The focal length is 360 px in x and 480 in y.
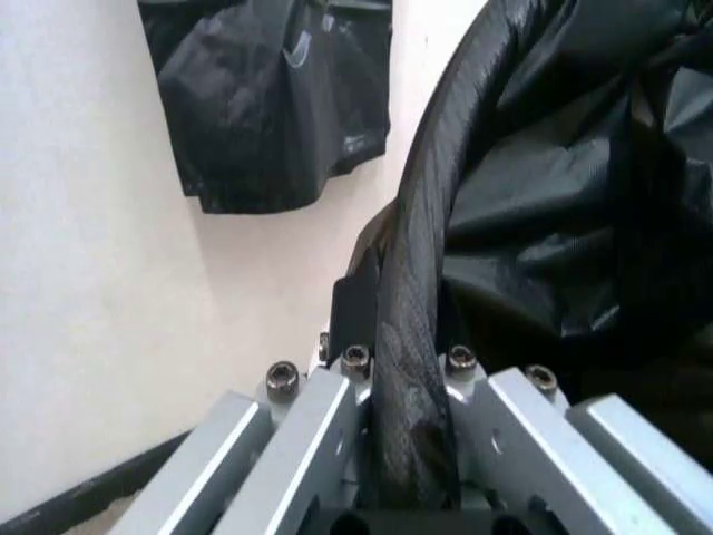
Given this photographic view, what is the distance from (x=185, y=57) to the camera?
1.010ft

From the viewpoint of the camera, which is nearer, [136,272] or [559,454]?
[559,454]

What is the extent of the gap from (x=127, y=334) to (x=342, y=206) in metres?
0.313

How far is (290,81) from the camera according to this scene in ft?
1.029

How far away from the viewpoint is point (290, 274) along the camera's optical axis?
1.777 ft

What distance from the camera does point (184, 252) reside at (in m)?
0.449

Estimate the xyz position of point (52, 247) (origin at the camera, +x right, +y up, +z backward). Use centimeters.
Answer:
(-32.0, 1.6, -37.7)

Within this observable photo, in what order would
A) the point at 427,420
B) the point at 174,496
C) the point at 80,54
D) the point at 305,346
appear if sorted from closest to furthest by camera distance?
1. the point at 174,496
2. the point at 427,420
3. the point at 80,54
4. the point at 305,346

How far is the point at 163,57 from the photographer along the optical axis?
30.8cm

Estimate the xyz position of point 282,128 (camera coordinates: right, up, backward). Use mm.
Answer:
(-66, 94, -325)

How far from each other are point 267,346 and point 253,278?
0.342 ft

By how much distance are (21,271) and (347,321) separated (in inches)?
17.07

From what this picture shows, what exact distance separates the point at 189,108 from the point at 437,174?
0.292 metres

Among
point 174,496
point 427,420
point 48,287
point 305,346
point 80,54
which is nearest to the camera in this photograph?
point 174,496

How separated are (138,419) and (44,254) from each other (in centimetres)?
22.1

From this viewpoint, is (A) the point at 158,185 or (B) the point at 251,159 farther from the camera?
(A) the point at 158,185

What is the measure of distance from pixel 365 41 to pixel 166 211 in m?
0.275

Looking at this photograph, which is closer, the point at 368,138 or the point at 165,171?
the point at 165,171

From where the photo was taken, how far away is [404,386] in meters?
0.085

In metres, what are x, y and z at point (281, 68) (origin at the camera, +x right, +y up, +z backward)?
(-0.063, 0.128, -0.308)

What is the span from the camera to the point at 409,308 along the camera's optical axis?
9.2cm

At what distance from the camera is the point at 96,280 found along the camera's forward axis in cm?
41.0

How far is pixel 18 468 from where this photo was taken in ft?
1.476
